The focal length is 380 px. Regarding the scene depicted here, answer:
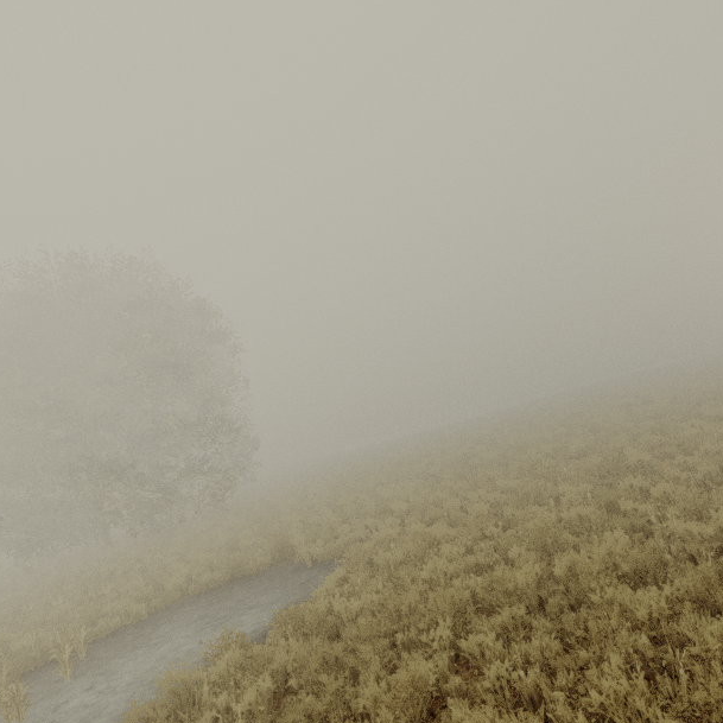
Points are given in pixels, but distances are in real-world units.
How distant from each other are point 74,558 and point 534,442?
24.8 m

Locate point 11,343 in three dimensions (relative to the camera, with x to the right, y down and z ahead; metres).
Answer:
(-17.34, -0.82, 19.00)

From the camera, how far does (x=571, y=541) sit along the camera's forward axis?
6848 millimetres

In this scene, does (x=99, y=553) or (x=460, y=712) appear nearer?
(x=460, y=712)

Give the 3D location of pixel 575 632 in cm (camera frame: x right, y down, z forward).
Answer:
(266, 338, 464)

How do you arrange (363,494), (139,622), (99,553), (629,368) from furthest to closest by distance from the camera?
(629,368) > (99,553) > (363,494) > (139,622)

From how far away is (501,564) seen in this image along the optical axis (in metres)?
6.92

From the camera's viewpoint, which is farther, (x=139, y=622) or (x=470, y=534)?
(x=139, y=622)

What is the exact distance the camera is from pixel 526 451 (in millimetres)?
16016

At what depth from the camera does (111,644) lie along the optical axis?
29.8ft

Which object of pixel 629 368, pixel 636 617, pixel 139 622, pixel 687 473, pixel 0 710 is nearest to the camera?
pixel 636 617

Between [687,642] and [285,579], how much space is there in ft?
28.8

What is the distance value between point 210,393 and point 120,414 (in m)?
5.14

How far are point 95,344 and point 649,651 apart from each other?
83.1ft

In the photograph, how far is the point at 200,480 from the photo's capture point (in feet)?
70.5

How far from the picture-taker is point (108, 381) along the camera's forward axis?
19.3m

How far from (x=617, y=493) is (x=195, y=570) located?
12.2 metres

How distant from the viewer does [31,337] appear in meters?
19.6

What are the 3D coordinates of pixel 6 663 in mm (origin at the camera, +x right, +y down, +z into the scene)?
(-7935, 6773, 8454)

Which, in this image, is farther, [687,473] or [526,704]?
[687,473]

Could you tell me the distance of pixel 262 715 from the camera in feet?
15.5

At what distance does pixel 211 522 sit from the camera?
19956 mm
